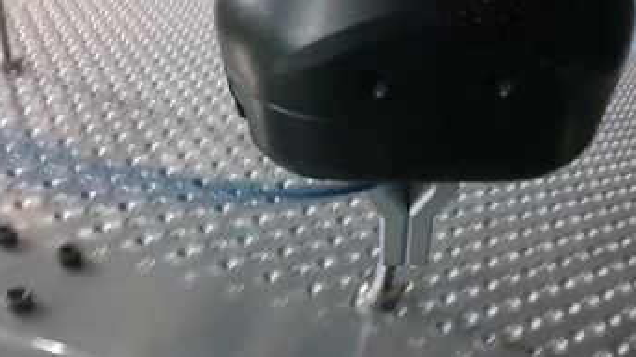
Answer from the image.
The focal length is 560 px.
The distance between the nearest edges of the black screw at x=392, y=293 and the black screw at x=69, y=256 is 13 centimetres.
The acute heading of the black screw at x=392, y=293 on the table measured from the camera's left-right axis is 62 deg.
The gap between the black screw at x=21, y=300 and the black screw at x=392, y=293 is 14 centimetres.
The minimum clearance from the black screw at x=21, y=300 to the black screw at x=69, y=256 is 2 centimetres.
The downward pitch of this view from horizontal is 30 deg.
